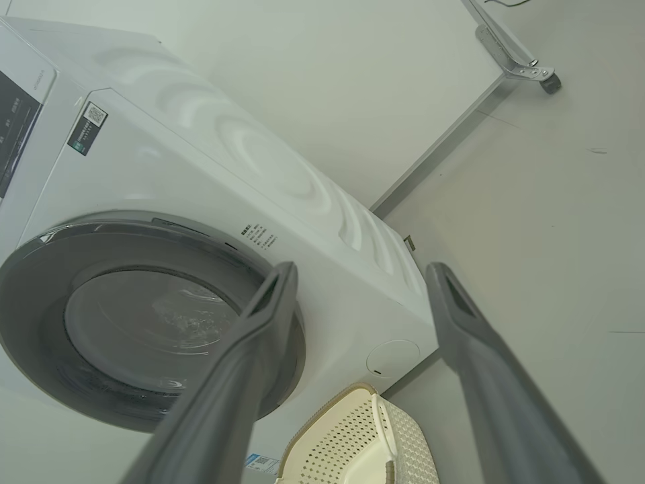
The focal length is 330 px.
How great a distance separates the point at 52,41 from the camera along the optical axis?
1.395ft

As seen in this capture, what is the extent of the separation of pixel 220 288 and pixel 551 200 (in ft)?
2.23

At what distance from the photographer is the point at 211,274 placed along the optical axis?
0.49 metres

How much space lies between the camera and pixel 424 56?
93.6cm

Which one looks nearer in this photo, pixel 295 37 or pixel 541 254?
pixel 541 254

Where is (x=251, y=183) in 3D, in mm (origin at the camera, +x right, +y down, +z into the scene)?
(-104, -87, 506)

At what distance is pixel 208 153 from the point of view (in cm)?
47.8

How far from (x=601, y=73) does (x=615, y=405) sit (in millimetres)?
806

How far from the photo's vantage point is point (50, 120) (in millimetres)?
420

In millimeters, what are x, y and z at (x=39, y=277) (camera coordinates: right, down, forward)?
(-397, 50, 482)

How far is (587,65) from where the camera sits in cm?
83.1

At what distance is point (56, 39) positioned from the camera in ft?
1.44

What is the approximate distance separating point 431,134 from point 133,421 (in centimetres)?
105.4

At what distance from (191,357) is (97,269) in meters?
0.28

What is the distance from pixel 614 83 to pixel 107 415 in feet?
4.22

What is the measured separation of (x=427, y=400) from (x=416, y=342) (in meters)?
0.12

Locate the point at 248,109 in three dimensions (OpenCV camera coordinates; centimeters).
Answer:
(-20.3, -36.8, 96.5)

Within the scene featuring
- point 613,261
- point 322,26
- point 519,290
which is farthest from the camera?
point 322,26

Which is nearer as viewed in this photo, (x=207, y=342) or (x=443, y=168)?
(x=207, y=342)

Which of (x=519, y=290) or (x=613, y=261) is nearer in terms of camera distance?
(x=613, y=261)

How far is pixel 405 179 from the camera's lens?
1167 mm

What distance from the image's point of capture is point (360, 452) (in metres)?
0.66

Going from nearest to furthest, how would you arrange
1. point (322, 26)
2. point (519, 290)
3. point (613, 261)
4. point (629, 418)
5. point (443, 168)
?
point (629, 418) → point (613, 261) → point (519, 290) → point (322, 26) → point (443, 168)
